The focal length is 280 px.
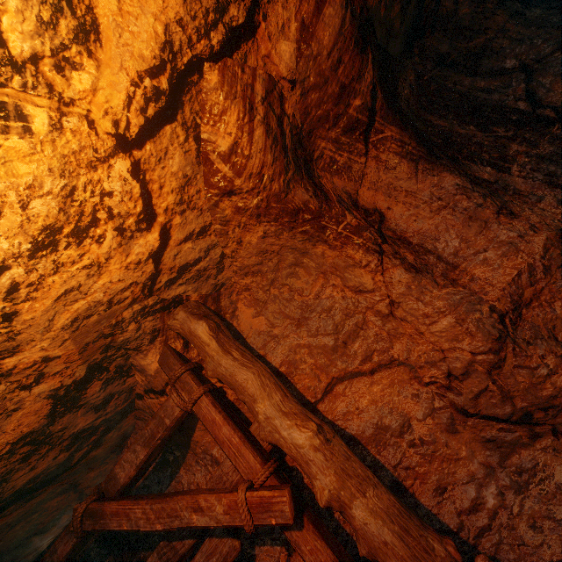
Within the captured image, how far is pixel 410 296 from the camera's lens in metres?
2.41

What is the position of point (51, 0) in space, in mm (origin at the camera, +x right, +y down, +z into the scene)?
(-993, -1213, 1215)

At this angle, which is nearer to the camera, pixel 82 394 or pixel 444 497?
pixel 444 497

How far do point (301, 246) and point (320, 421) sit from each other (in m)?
1.56

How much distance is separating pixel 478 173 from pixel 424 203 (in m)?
0.70

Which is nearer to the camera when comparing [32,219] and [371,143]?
[32,219]

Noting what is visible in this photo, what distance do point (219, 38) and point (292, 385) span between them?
2720 millimetres

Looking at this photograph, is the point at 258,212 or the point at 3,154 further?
the point at 258,212

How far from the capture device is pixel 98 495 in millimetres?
2373

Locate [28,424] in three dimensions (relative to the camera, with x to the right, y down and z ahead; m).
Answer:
(-1.98, 1.13, 2.21)

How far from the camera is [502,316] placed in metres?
2.31

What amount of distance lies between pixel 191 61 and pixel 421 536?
10.3 feet

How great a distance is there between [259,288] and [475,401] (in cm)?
219

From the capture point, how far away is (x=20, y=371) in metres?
1.96

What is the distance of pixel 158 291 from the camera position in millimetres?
2516

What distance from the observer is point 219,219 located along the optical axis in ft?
8.14

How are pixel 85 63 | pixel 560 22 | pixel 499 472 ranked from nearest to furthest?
pixel 85 63 < pixel 499 472 < pixel 560 22

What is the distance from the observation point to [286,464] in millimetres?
2516

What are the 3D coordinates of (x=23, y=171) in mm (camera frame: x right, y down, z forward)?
(-1263, -536, 1377)

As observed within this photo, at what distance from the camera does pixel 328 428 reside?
6.79 ft

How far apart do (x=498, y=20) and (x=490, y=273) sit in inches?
112

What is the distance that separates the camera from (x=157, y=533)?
9.64ft

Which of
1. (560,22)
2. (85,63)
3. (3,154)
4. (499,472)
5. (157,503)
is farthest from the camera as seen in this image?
(560,22)
